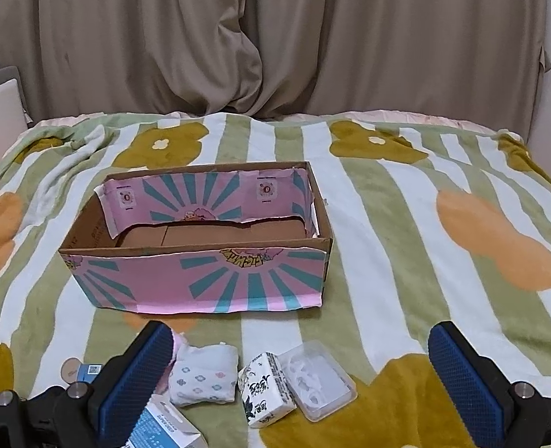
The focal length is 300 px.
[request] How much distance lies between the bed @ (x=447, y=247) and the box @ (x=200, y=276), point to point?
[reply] approx. 34.6 cm
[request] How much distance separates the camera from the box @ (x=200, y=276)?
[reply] approx. 30.8 cm
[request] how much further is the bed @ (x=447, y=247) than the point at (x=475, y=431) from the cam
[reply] approx. 34.1 cm
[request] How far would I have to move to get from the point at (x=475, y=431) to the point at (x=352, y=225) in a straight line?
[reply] approx. 40.3 cm
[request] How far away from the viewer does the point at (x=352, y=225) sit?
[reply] approx. 45.3 cm
